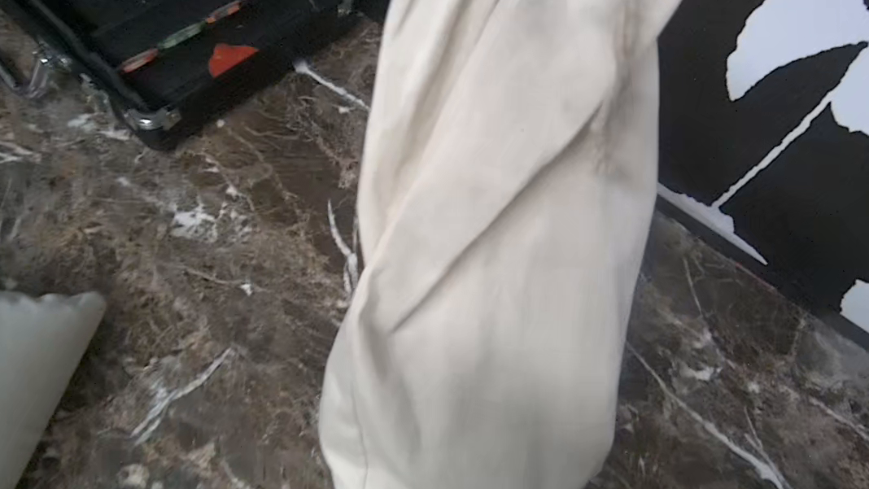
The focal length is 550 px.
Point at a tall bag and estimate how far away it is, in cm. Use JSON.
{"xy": [487, 221], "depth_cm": 17.5}
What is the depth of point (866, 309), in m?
0.434
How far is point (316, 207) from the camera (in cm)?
39.7
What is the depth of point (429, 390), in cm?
22.1
